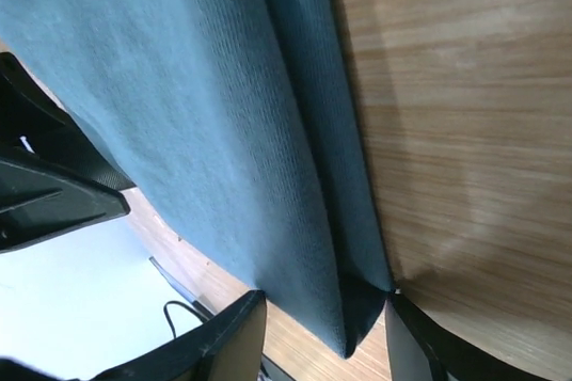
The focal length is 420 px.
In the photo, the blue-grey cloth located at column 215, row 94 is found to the left of the gripper.
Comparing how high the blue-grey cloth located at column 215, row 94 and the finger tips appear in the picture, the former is higher.
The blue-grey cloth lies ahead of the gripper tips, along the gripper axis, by 0.8 cm.
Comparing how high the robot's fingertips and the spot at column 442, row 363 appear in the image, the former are higher.
